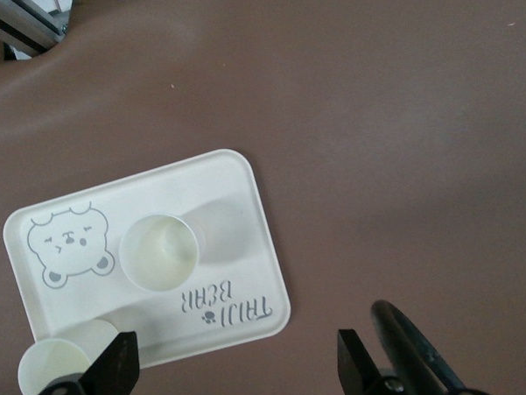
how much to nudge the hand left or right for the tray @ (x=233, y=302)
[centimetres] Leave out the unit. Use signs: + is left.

1.8

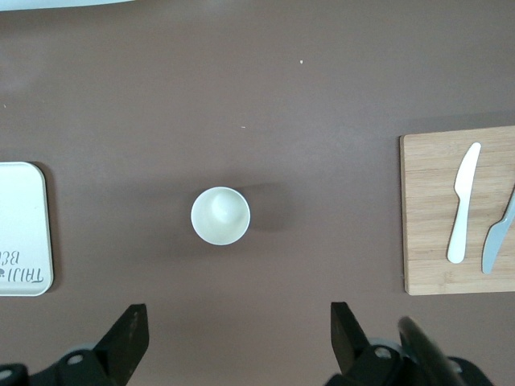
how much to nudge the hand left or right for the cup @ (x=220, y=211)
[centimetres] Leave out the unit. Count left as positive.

4.6

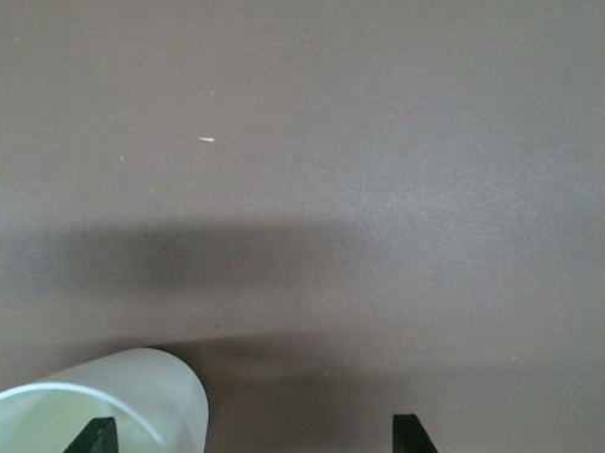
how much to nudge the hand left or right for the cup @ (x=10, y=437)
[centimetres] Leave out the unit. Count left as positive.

8.5

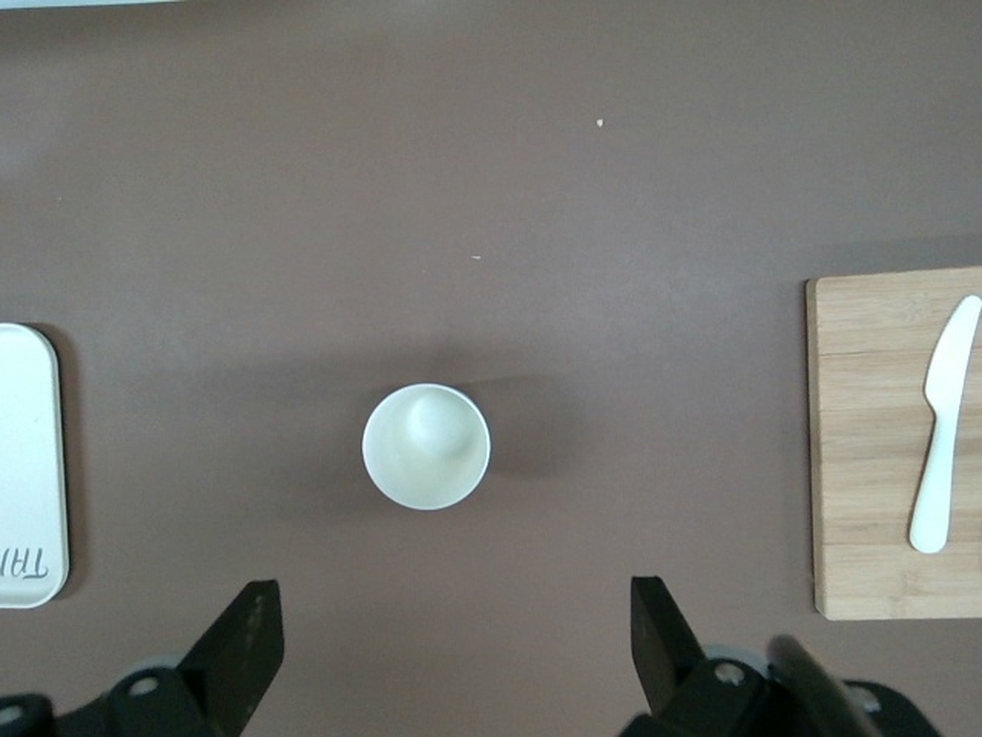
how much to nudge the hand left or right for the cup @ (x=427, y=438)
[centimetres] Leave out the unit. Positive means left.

3.6

